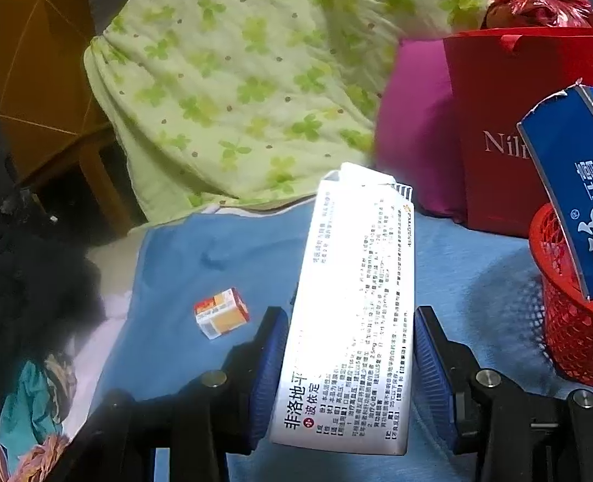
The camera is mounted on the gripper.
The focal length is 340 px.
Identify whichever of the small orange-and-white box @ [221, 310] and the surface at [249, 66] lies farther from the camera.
the surface at [249, 66]
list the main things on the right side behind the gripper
purple cushion, red bag, red basket, blue box
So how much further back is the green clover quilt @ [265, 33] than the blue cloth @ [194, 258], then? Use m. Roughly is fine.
0.18 metres
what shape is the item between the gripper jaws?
long rectangular box
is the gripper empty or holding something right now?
It has a white printed carton between its jaws.
